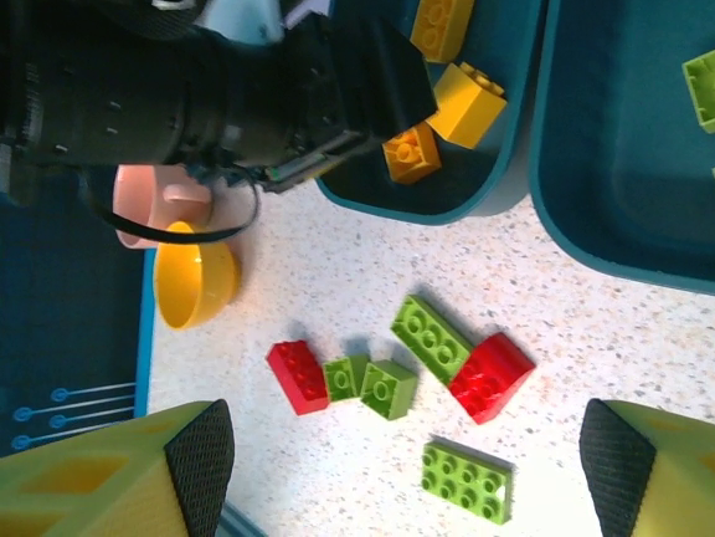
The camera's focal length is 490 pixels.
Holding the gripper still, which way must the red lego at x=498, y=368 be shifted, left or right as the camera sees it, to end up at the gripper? left
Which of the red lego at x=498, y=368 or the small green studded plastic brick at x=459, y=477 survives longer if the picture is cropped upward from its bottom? the red lego
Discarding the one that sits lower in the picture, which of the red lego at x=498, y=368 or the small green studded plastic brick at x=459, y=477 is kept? the red lego
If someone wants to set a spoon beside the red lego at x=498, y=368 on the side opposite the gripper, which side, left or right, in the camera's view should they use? right
